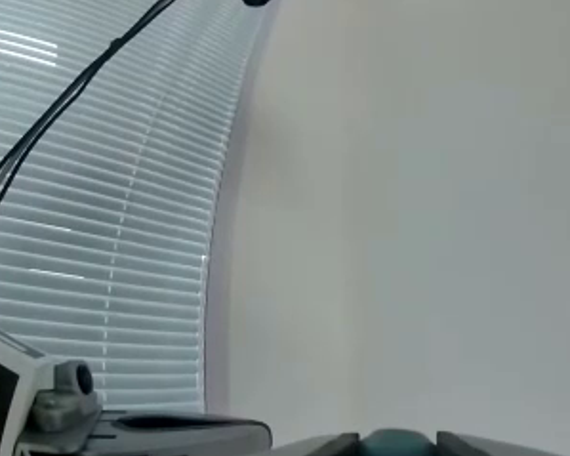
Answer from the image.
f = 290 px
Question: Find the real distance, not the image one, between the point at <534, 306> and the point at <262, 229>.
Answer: approximately 0.494 m

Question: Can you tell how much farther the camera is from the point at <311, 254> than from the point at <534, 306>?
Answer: approximately 0.349 m

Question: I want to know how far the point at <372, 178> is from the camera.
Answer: approximately 0.646 m

